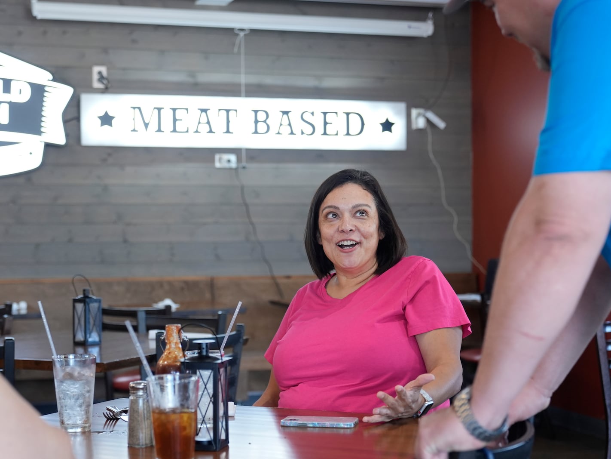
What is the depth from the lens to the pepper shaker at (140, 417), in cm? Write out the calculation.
Opposite edges: (140, 380), (140, 447)
Physical span parallel to the image plane ≈ 12.8 cm
Span in the image = 447 - 380 = 67 px
Focal length ≈ 700 px
Distance = focal length · physical span / span in the image = 700 · 12.8 / 67 = 133.7 cm
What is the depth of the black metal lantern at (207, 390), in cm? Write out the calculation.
Opposite edges: (205, 342), (203, 451)
Physical span parallel to the image plane ≈ 19.8 cm
Span in the image = √((205 - 203)² + (451 - 342)²) = 109 px
Distance = focal length · physical span / span in the image = 700 · 19.8 / 109 = 127.2 cm
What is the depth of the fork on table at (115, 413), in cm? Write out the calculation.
Opposite edges: (103, 412), (128, 414)
Physical span parallel to the image plane ≈ 5.9 cm
Span in the image = √((128 - 103)² + (414 - 412)²) = 25 px
Distance = focal length · physical span / span in the image = 700 · 5.9 / 25 = 165.2 cm
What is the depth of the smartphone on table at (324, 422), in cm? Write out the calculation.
Opposite edges: (280, 421), (358, 422)
Physical span parallel to the image plane ≈ 16.3 cm
Span in the image = √((358 - 280)² + (422 - 421)²) = 78 px
Distance = focal length · physical span / span in the image = 700 · 16.3 / 78 = 146.3 cm
